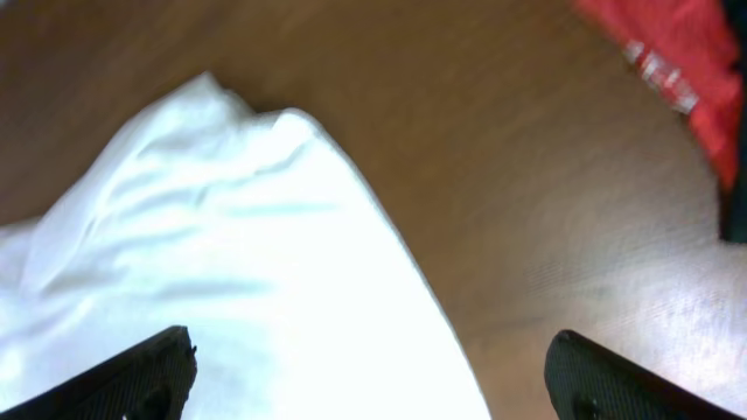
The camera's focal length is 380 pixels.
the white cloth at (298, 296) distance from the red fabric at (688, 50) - 12.1 inches.
